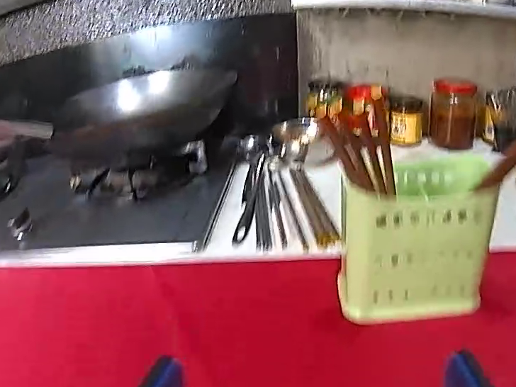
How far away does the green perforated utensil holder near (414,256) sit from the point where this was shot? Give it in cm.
37.8 cm.

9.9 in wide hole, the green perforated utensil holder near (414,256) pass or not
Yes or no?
Yes.

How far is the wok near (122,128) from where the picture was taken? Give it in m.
0.503 m.

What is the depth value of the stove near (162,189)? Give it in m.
0.658 m.

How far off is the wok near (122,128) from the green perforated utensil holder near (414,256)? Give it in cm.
38.8 cm.

